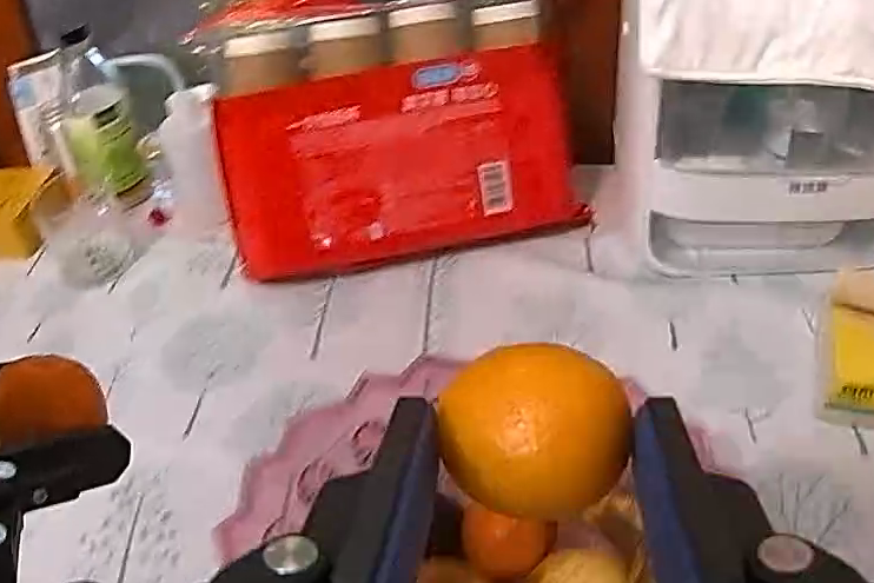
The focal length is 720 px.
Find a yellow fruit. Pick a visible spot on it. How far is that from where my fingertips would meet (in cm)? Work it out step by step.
Where the fingertips would meet: pixel (539, 426), depth ≈ 12.9 cm
Yellow fruit: pixel (534, 419), depth ≈ 11.2 cm
Forward = object depth − fingertip depth = 11.2 − 12.9 = -1.7 cm
Right of the fingertips ≈ -0.1 cm
Down from the fingertips ≈ -0.6 cm
Total distance = √(forward² + right² + down²) = √((-1.7)² + (-0.1)² + (-0.6)²) = 1.8 cm
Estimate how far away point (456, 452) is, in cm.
11.5
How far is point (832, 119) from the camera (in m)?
0.50
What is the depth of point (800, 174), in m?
0.50
